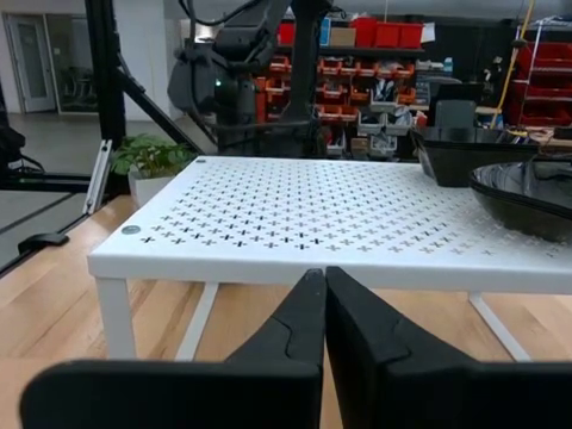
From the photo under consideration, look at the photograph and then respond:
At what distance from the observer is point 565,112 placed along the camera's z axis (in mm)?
2990

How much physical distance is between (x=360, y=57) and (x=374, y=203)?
2.044 metres

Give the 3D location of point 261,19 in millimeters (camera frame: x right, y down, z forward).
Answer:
(-31, -250, 493)

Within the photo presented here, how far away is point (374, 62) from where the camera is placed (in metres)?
2.132

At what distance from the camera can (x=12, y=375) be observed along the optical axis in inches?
12.39

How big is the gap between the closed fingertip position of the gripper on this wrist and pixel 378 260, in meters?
0.097

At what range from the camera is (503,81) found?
293.9 centimetres

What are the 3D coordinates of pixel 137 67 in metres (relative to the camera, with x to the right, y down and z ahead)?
(-1.452, -1.441, 3.747)

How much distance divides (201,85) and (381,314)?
1.394 feet

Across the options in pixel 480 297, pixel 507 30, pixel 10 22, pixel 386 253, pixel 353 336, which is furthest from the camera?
pixel 10 22

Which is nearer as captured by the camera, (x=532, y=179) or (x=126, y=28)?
(x=532, y=179)

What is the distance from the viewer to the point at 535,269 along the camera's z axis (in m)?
0.199

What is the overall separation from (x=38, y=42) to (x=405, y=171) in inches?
172.44

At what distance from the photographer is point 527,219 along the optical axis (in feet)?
0.768

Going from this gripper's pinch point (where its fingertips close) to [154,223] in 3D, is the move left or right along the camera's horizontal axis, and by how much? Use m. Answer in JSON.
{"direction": "left", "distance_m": 0.089}

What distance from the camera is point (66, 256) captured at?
0.505 m

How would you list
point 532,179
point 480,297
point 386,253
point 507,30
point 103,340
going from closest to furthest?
point 386,253
point 532,179
point 103,340
point 480,297
point 507,30

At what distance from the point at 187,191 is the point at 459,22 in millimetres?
3203

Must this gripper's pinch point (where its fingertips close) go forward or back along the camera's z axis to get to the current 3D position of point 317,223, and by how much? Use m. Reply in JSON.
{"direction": "forward", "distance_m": 0.135}

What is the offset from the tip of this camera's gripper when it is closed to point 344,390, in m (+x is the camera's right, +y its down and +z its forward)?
(0.003, 0.018, -0.028)

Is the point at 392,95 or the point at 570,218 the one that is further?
the point at 392,95

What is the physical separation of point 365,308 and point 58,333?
384 mm

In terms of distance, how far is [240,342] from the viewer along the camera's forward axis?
36.5cm

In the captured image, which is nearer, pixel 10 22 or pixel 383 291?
pixel 383 291

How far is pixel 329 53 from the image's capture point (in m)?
2.088

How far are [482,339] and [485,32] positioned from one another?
10.230 ft

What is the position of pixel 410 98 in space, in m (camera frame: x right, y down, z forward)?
(0.701, -0.654, 2.177)
